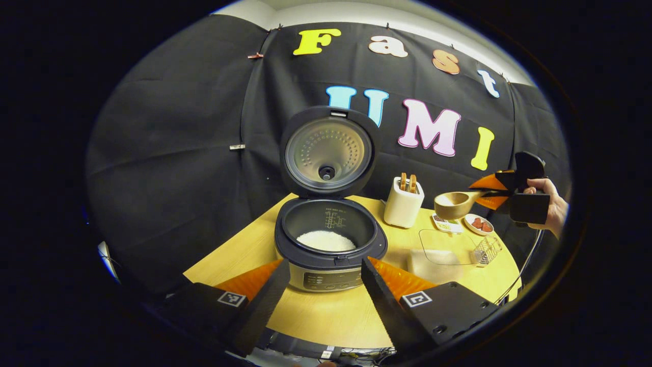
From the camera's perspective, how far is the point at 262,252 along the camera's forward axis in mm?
398

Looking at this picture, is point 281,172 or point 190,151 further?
point 190,151

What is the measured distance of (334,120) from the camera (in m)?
0.308

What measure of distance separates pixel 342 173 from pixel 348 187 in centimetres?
4.6

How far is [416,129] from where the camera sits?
0.709 m

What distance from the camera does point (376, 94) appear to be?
0.697m

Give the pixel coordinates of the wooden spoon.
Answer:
(455, 203)

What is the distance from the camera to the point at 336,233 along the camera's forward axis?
452 mm

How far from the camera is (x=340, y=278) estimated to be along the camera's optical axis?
24.0cm

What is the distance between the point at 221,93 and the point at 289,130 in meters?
0.706

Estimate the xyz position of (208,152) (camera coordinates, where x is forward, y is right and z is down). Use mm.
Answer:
(654, -600, -196)

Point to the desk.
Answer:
(326, 311)

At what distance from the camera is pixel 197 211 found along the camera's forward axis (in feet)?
2.077

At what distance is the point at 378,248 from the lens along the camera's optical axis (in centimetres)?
27.6

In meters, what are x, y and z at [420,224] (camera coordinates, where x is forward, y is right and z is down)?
(0.609, 0.410, 0.190)

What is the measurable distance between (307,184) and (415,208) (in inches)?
16.06

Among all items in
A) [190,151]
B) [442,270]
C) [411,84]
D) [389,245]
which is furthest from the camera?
[411,84]

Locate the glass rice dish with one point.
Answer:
[442, 248]

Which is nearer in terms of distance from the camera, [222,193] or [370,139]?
[370,139]

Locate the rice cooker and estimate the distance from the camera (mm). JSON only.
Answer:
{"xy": [330, 239], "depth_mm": 424}

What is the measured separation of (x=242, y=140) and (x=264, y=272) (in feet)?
3.172

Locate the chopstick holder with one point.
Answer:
(486,250)
